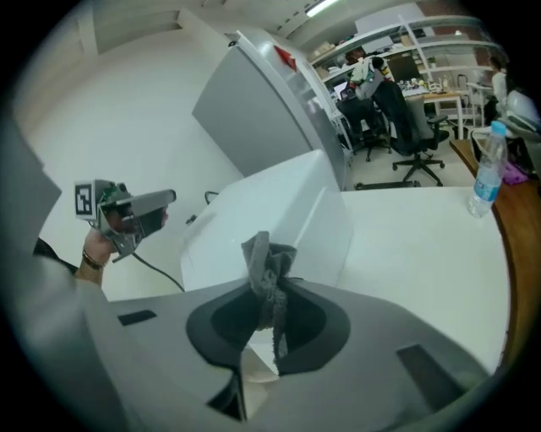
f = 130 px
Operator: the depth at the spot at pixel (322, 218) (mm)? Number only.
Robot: 195
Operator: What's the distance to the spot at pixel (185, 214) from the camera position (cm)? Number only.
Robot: 70.1
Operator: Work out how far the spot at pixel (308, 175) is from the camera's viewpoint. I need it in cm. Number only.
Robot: 17.7
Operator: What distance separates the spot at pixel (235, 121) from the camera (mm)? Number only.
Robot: 561
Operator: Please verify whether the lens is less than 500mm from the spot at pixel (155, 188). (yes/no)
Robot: No.
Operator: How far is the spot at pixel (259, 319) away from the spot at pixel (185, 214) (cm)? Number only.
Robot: 80.8
